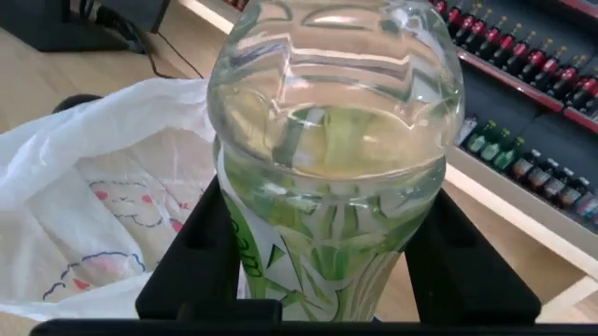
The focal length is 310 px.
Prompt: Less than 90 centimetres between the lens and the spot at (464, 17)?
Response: No.

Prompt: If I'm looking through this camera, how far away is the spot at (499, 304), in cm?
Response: That's 6.4 centimetres.

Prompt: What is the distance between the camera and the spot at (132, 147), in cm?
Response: About 38.9 centimetres.

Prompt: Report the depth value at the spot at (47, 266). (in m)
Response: Maybe 0.239 metres.

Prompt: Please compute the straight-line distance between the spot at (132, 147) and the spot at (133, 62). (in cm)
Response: Roughly 32.0 centimetres.

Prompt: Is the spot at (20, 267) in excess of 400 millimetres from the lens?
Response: No.

